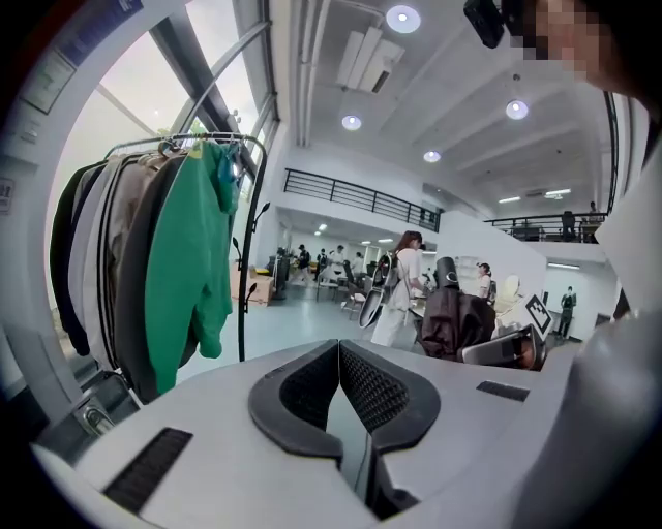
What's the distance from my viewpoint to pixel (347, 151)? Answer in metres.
4.58
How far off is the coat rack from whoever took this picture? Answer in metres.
0.48
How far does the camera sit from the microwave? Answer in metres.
not in the image
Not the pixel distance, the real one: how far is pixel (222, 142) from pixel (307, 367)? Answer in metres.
0.75
